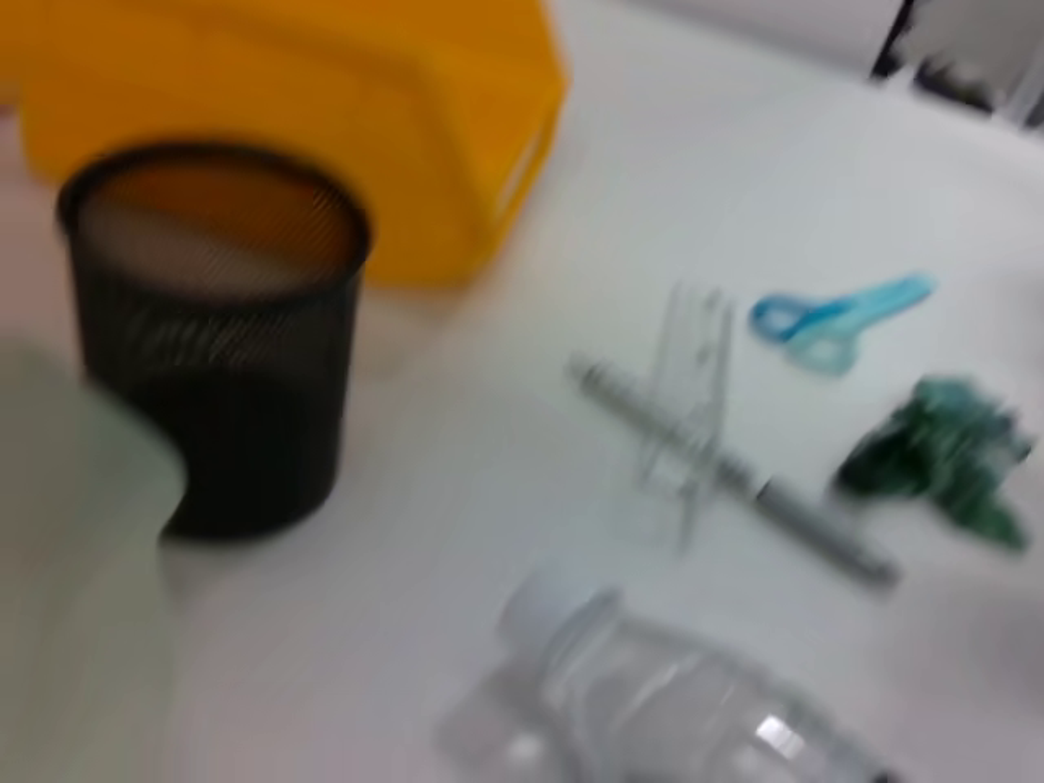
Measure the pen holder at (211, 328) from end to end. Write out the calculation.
Physical size ~ 12.1 cm
Opposite edges: (201, 146), (265, 534)
Size in pixels = sqrt((265 - 201)**2 + (534 - 146)**2) = 393 px
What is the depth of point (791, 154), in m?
0.62
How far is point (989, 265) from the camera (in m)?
0.56
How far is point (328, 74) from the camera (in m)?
0.36
